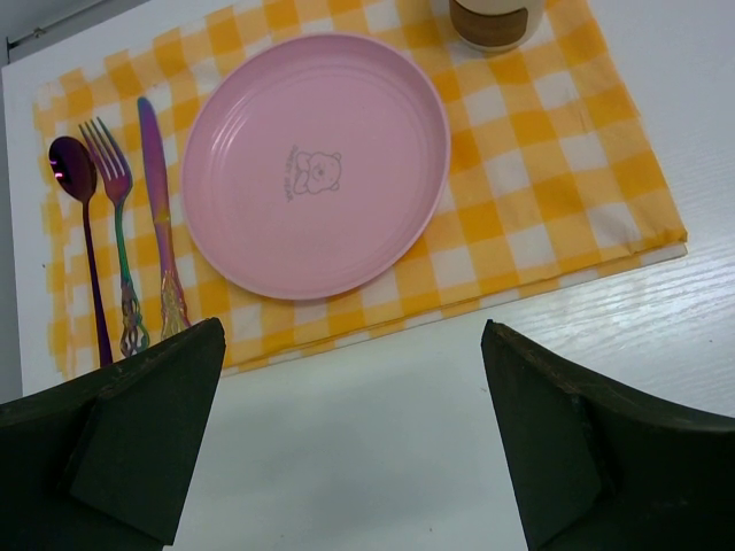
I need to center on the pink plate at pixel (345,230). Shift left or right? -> left
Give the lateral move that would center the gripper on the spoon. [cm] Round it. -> left: 25
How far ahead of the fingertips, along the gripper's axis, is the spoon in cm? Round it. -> 23
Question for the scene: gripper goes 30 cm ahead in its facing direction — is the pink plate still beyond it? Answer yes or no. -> no
